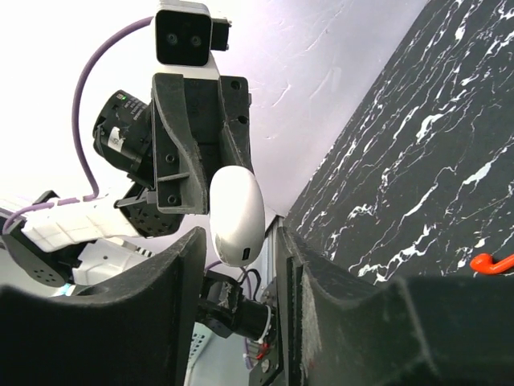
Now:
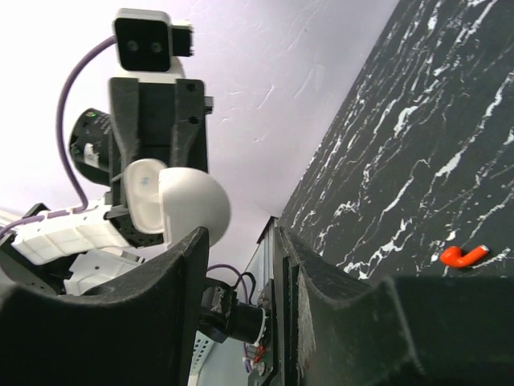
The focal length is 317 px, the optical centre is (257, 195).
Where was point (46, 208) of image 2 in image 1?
[56, 195]
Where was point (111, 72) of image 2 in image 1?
[128, 60]
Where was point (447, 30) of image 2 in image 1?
[477, 41]
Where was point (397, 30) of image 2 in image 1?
[419, 38]
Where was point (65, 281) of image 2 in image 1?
[74, 269]
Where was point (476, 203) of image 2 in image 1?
[508, 213]
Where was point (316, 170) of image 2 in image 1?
[328, 171]
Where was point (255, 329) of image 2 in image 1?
[260, 326]
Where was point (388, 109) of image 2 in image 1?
[409, 116]
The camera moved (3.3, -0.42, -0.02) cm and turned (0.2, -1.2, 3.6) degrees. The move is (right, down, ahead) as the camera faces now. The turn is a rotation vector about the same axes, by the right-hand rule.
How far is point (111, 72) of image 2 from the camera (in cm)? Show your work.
Match in image 1: (128, 60)
Lens distortion: small
Without the rotation = (128, 60) rotated by (-0.2, 1.2, -3.6) degrees = (128, 71)
Disparity in x = 128 - 111 = 17 px
Pixels from centre = 128 - 257 = -129 px
Depth = (focal length × move right - pixels from centre × move ahead) / disparity = (317 × 3.3 - (-129) × (-0.02)) / 17 = (1046.1 - 2.58) / 17 = 1043.52 / 17 = 61.4 cm
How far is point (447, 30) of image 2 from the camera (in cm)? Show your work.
Match in image 1: (477, 41)
Lens distortion: small
Without the rotation = (477, 41) rotated by (-0.2, 1.2, -3.6) degrees = (476, 26)
Disparity in x = 476 - 447 = 29 px
Pixels from centre = 476 - 257 = 219 px
Depth = (focal length × move right - pixels from centre × move ahead) / disparity = (317 × 3.3 - 219 × (-0.02)) / 29 = (1046.1 - (-4.38)) / 29 = 1050.48 / 29 = 36.2 cm
